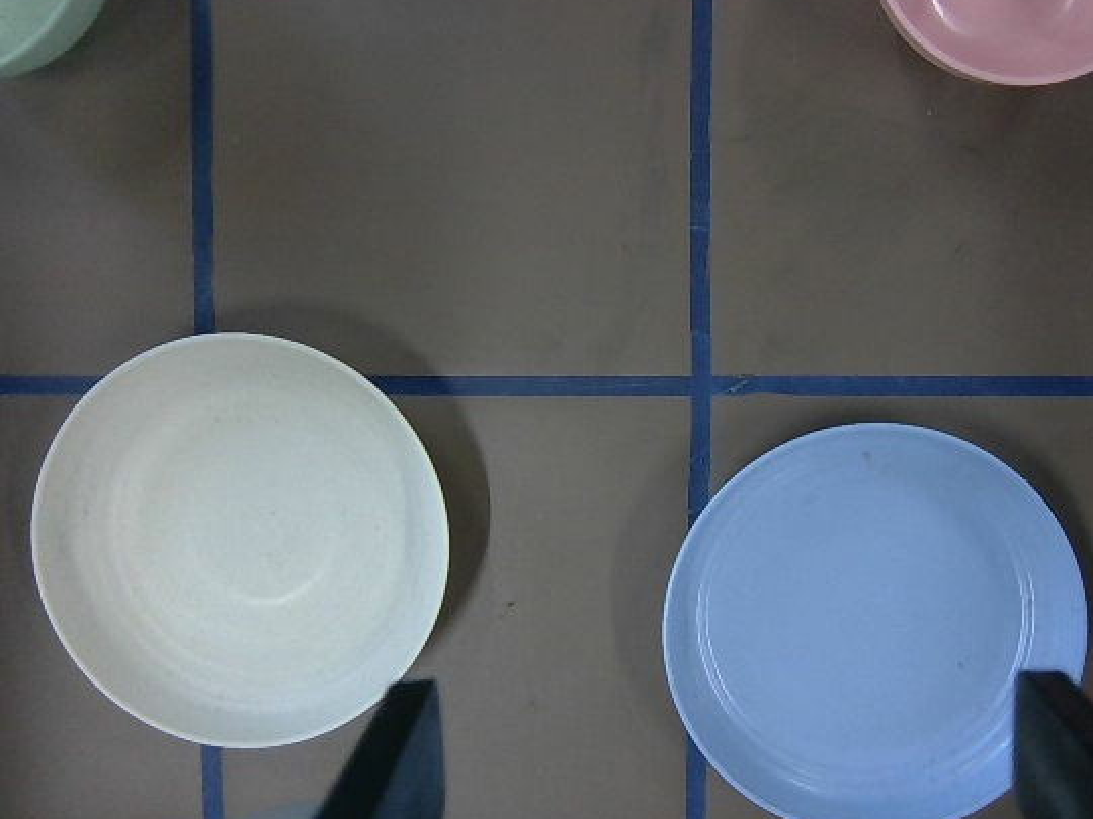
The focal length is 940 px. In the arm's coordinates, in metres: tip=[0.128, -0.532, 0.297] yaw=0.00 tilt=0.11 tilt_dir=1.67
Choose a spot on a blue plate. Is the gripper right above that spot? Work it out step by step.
Blue plate: pixel (865, 591)
Spot straight below the gripper: (689, 478)
Error right in the image ≈ 0.086 m
Error up in the image ≈ -0.057 m
Image right, in the arm's axes = (cos(yaw), sin(yaw)) = (cos(0.00), sin(0.00)) = (1.000, 0.000)
Image up, in the arm's axes = (-sin(yaw), cos(yaw)) = (0.000, 1.000)
Move = error right × image right + error up × image up = 0.086 × (1.000, 0.000) + (-0.057) × (0.000, 1.000) = (0.086, -0.057) m
New position = tip + move = (0.128, -0.532) + (0.086, -0.057) = (0.214, -0.589) m
Length of the move = √(0.086² + (-0.057)²) = 0.103 m
Lined up (within 0.02 m)? 0.103 ≥ 0.02, so no
